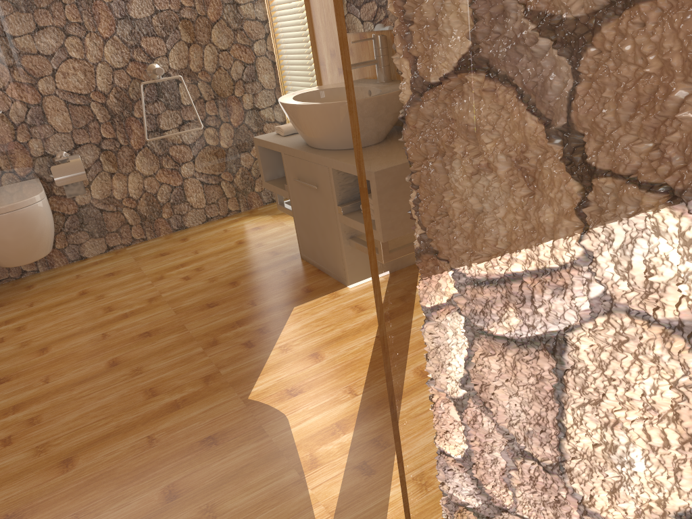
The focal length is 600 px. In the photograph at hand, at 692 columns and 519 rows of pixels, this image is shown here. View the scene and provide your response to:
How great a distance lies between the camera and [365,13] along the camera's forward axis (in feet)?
1.68

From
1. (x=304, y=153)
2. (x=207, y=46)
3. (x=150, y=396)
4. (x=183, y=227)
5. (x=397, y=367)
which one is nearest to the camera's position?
(x=397, y=367)

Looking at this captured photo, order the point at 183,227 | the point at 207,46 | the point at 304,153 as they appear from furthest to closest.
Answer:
the point at 183,227
the point at 207,46
the point at 304,153

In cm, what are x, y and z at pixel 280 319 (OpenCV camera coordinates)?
(-26, 24, 240)

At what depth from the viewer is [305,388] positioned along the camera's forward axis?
6.35ft

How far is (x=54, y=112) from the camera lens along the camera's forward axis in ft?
10.2

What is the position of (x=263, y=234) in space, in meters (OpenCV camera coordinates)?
(-0.46, -0.14, 3.36)

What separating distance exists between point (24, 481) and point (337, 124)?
1595mm

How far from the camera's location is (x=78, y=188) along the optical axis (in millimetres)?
3132

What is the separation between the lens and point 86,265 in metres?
3.31

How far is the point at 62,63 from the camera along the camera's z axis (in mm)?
3065

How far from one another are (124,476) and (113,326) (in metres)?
1.02

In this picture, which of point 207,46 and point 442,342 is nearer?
point 442,342

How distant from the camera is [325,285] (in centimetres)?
263

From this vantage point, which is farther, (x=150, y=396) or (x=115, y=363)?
(x=115, y=363)

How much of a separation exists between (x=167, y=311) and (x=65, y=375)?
0.51 m

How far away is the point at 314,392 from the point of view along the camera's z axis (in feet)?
6.25

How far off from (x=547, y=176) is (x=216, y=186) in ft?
11.2

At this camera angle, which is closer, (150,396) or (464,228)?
(464,228)

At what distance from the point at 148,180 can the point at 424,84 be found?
321cm

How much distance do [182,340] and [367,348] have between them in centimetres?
76

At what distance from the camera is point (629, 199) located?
1.13 feet

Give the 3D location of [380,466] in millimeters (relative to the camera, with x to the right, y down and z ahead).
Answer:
(91, 540, 1564)
